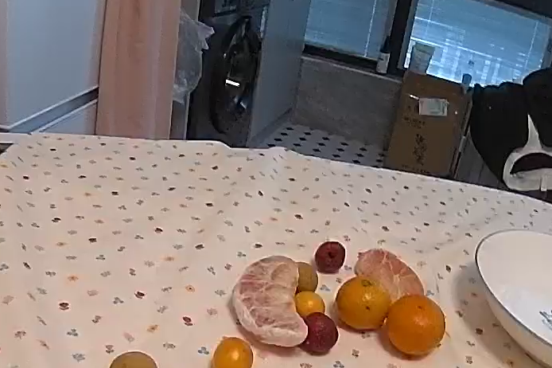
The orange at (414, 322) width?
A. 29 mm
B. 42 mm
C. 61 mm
B. 42 mm
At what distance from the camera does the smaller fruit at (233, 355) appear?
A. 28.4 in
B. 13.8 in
B. 13.8 in
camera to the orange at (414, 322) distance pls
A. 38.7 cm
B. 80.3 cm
A. 38.7 cm
